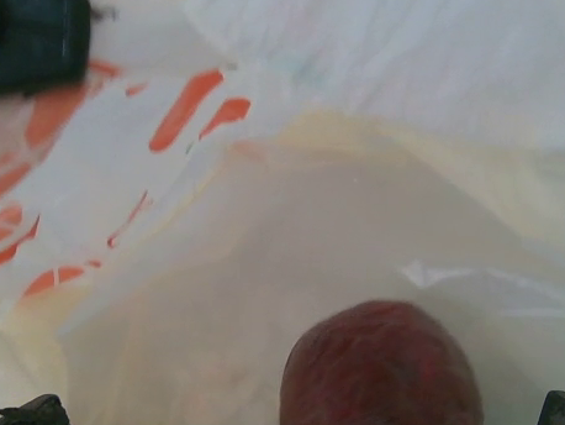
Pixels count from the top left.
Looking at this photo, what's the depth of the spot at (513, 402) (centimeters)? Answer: Looks like 19.4 cm.
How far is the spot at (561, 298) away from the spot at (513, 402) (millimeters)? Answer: Roughly 56 mm in a straight line.
